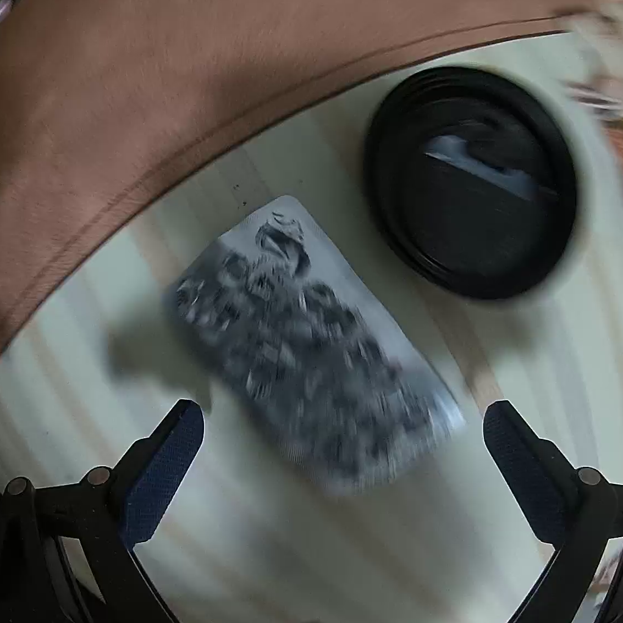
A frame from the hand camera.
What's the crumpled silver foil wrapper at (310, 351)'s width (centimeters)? 6.8 cm
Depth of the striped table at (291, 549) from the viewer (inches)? 5.5 in
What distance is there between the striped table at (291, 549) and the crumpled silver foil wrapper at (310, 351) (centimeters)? 10.8 cm
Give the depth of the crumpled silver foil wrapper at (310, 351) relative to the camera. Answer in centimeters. 12.9 cm
